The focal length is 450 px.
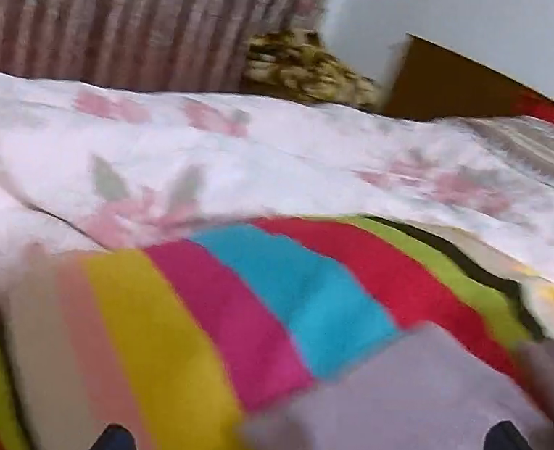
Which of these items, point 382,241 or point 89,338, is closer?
point 89,338

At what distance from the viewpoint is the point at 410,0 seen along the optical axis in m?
1.83

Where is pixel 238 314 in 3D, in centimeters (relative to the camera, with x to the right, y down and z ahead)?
(-2.2, 5.1, 25.6)

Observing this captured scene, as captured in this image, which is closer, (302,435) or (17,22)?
(302,435)

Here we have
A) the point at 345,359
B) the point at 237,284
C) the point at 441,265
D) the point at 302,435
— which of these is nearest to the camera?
the point at 302,435

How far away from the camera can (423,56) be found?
1790 mm

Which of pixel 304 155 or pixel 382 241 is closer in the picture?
pixel 382 241

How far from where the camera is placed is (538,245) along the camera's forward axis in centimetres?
88.6

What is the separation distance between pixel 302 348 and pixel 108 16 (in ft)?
5.43

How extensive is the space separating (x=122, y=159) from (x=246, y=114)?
49.1 cm

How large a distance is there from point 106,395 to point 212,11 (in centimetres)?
183.2

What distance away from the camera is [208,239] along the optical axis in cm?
36.5

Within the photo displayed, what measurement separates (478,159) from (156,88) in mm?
1275

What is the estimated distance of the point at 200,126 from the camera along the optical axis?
32.83 inches

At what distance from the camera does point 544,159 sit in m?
1.10

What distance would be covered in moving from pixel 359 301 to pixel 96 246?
29.7cm

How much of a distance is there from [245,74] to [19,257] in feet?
5.61

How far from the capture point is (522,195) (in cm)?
103.8

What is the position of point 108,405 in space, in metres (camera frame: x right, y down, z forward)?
(-0.084, 0.084, 0.194)

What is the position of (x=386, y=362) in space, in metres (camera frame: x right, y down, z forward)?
(0.058, 0.072, 0.223)

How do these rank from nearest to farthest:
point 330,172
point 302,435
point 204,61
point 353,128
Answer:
1. point 302,435
2. point 330,172
3. point 353,128
4. point 204,61

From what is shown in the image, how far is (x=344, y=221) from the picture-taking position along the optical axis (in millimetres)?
414

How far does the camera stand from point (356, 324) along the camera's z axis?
25.6 cm
